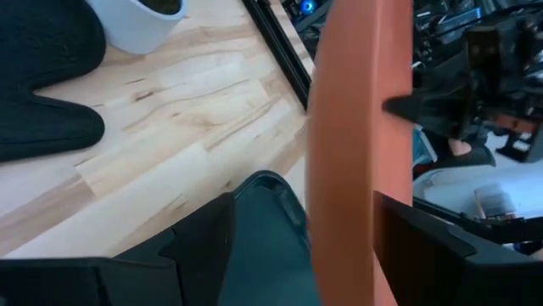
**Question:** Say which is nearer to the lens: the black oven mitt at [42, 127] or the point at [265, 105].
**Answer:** The black oven mitt at [42, 127] is nearer the lens.

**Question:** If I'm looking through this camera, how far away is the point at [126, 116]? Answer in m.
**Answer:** It's about 0.313 m away.

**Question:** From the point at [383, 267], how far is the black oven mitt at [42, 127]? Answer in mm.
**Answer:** approx 286 mm

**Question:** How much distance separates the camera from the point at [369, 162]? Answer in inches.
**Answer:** About 3.7 in from the camera.

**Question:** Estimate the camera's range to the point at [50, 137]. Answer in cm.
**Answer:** 24.0 cm from the camera.

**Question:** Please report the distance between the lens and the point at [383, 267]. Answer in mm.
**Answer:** Close to 93 mm.

